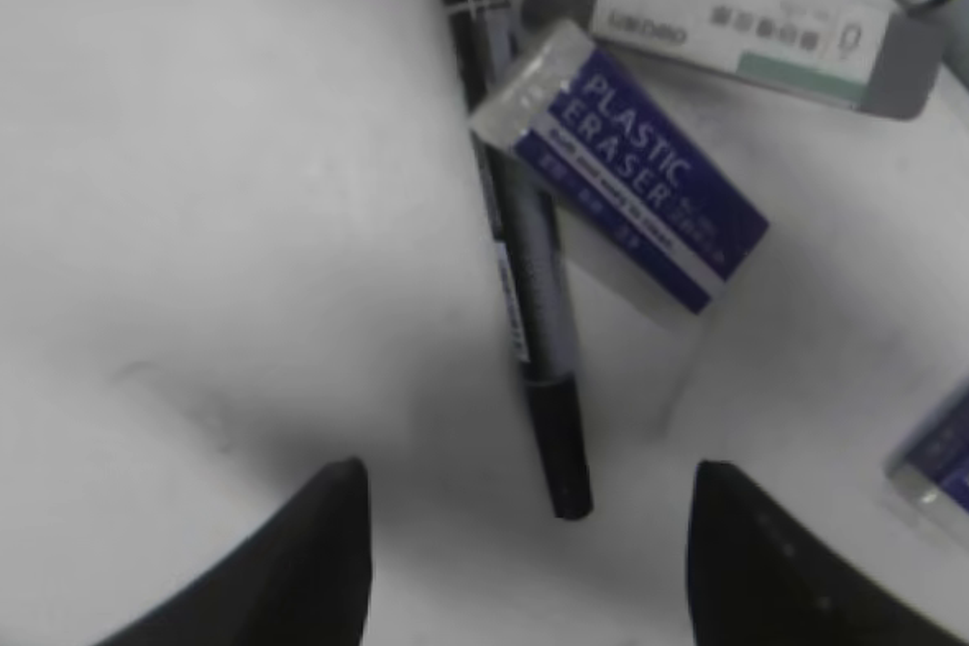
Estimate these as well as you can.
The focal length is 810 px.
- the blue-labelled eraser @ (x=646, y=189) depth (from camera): 12.2 centimetres.
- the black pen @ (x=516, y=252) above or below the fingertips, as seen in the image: Above.
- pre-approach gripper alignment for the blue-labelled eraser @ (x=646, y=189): Right 1.8 centimetres and up 4.8 centimetres.
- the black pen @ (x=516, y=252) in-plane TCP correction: Left 0.2 centimetres and up 3.7 centimetres.
